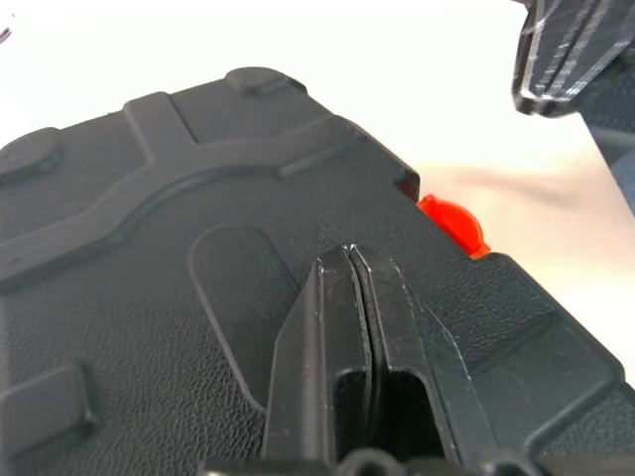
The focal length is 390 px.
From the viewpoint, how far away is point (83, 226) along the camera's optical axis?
0.383 ft

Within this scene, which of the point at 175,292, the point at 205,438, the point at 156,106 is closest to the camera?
the point at 205,438

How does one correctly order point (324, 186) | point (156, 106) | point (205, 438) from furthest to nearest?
point (156, 106) > point (324, 186) > point (205, 438)

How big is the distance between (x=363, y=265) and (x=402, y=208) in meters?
0.039

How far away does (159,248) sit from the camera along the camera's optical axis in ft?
0.361

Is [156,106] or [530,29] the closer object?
[530,29]

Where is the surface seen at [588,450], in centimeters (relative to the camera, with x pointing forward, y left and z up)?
(7.6, -5.3, -4.2)

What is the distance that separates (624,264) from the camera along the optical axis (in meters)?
0.165

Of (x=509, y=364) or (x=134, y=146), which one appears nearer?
(x=509, y=364)

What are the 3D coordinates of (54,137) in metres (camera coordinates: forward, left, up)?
(0.146, 0.100, 0.039)

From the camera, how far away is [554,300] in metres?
0.096

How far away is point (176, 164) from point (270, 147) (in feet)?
0.105

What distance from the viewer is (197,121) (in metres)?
0.149

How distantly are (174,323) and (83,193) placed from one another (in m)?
0.064

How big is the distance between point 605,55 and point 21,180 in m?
0.174

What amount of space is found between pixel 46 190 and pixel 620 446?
0.559 feet

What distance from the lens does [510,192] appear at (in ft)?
0.634

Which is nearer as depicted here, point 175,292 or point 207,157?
point 175,292

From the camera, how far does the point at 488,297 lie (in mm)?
97

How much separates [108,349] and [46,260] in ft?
0.124

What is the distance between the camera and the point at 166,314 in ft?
0.318

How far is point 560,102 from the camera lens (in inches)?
3.57

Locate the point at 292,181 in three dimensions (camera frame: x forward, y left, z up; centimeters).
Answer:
(12.6, 0.8, 1.9)
